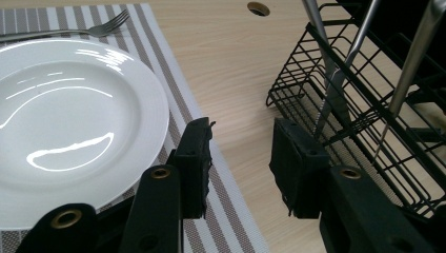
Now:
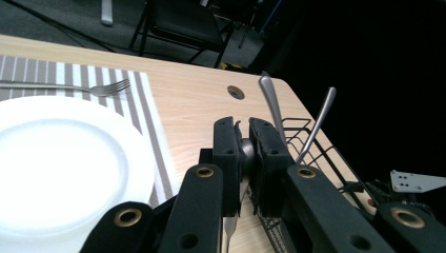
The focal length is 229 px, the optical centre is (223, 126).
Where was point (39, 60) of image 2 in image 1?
[27, 8]
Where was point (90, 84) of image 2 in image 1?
[88, 25]
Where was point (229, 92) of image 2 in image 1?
[250, 10]
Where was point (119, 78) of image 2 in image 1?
[118, 13]
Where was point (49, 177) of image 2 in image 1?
[60, 126]
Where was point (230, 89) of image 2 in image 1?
[251, 6]
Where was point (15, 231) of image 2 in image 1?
[35, 180]
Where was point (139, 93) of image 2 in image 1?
[143, 26]
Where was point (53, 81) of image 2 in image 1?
[46, 28]
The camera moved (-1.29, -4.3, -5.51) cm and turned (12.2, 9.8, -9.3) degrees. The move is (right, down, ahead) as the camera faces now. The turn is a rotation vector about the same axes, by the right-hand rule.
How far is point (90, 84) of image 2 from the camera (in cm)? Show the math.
Same point in image 1: (88, 25)
Lens distortion: small
Corrected for the turn = (88, 25) rotated by (-12.2, -9.8, 9.3) degrees = (59, 47)
Shift in y = 47 - 84 = -37 px
Pixels from centre = 47 - 126 = -79 px
Depth = (focal length × move down - pixels from centre × move ahead) / shift = (229 × (-4.3) - (-79) × (-5.51)) / (-37) = (-984.7 - 435.29) / (-37) = -1419.99 / (-37) = 38.4 cm
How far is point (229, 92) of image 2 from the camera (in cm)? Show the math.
Same point in image 1: (250, 10)
Lens distortion: small
Corrected for the turn = (250, 10) rotated by (-12.2, -9.8, 9.3) degrees = (223, 69)
Shift in y = 69 - 92 = -23 px
Pixels from centre = 69 - 126 = -57 px
Depth = (focal length × move down - pixels from centre × move ahead) / shift = (229 × (-4.3) - (-57) × (-5.51)) / (-23) = (-984.7 - 314.07) / (-23) = -1298.77 / (-23) = 56.5 cm
